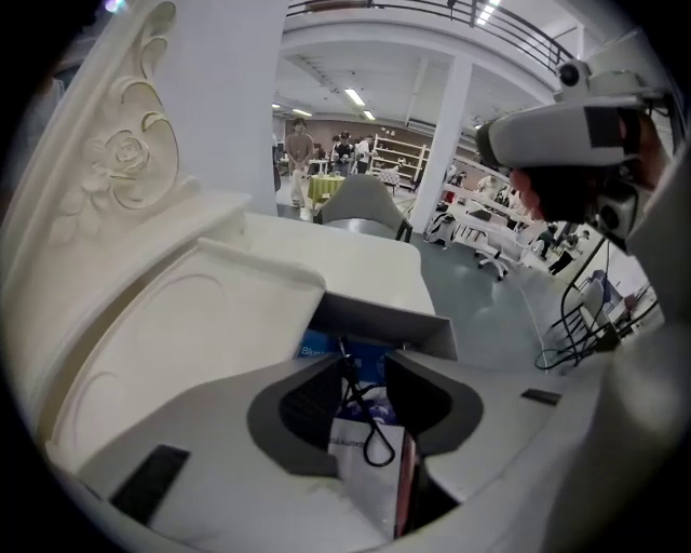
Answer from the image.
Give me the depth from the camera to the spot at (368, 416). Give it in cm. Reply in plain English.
Looks like 9.6 cm.

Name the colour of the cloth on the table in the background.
Yellow-green

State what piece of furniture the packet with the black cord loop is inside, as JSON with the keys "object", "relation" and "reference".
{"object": "packet with black cord loop", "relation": "in", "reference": "open drawer"}

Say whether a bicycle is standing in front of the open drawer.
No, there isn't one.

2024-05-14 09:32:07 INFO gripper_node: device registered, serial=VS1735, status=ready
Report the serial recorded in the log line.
The serial recorded in the log line is VS1735.

